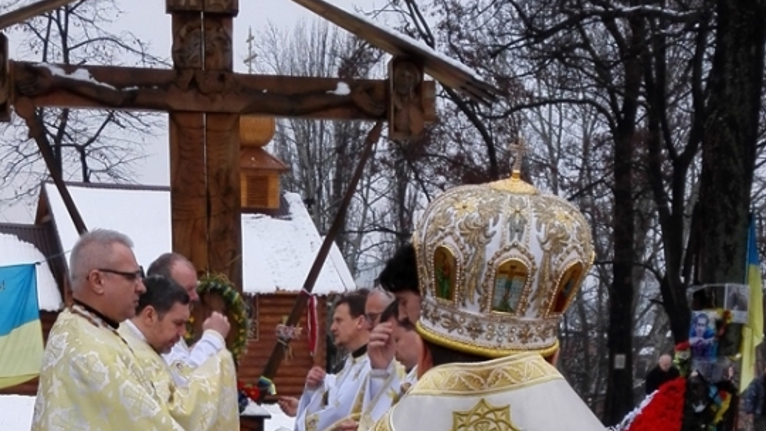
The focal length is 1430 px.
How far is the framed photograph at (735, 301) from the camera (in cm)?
1078.9
